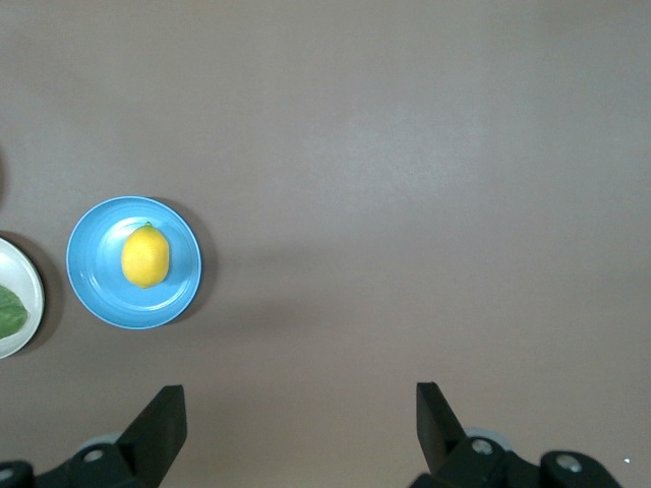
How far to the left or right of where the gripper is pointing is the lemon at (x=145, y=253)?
Left: 23.4 cm
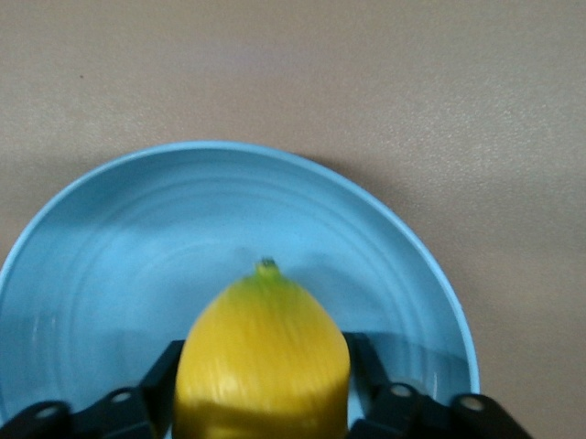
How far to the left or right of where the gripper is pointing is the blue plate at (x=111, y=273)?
Left: 7.0 cm
